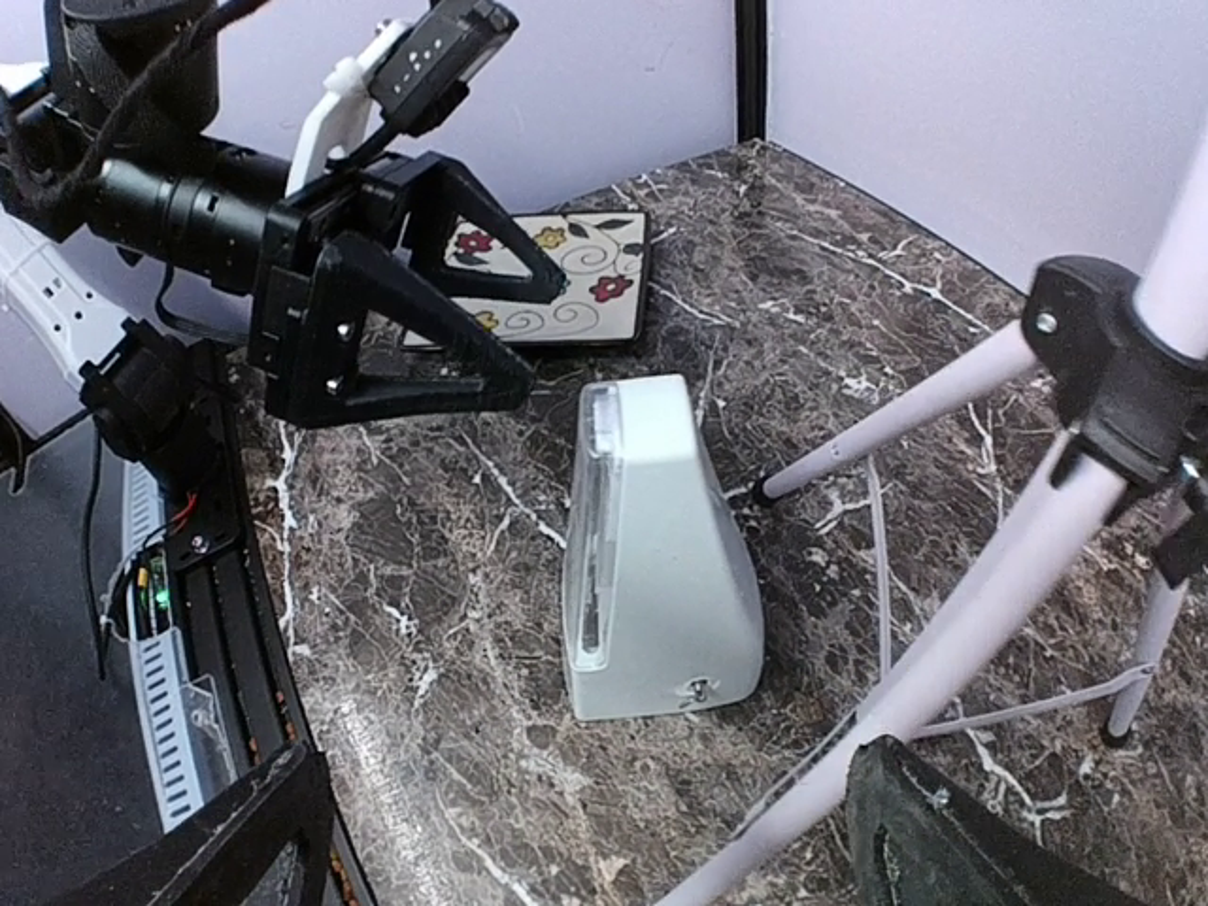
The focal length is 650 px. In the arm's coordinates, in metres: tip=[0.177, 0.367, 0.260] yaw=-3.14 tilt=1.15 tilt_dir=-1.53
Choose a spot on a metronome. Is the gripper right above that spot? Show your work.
Metronome: pixel (661, 557)
Going straight down, the gripper lands at: (636, 870)
Offset right in the picture ≈ 0.017 m
Offset up in the picture ≈ 0.104 m
Picture right, in the arm's axes = (cos(yaw), sin(yaw)) = (cos(-3.14), sin(-3.14)) = (-1.000, -0.002)
Picture up, in the arm's axes = (-sin(yaw), cos(yaw)) = (0.002, -1.000)
Move = offset right × picture right + offset up × picture up = 0.017 × (-1.000, -0.002) + 0.104 × (0.002, -1.000) = (-0.017, -0.104) m
Goal = tip + move = (0.177, 0.367) + (-0.017, -0.104) = (0.160, 0.263) m
Distance to move = √((-0.017)² + (-0.104)²) = 0.105 m
Lined up (within 0.02 m)? 0.105 ≥ 0.02, so no
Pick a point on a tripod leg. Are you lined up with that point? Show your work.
Tripod leg: pixel (944, 642)
Going straight down, the gripper lands at: (636, 870)
Offset right in the picture ≈ 0.076 m
Offset up in the picture ≈ 0.027 m
Picture right, in the arm's axes = (cos(yaw), sin(yaw)) = (cos(-3.14), sin(-3.14)) = (-1.000, -0.002)
Picture up, in the arm's axes = (-sin(yaw), cos(yaw)) = (0.002, -1.000)
Move = offset right × picture right + offset up × picture up = 0.076 × (-1.000, -0.002) + 0.027 × (0.002, -1.000) = (-0.076, -0.027) m
Goal = tip + move = (0.177, 0.367) + (-0.076, -0.027) = (0.101, 0.340) m
Distance to move = √((-0.076)² + (-0.027)²) = 0.081 m
Lined up (within 0.02 m)? 0.081 ≥ 0.02, so no
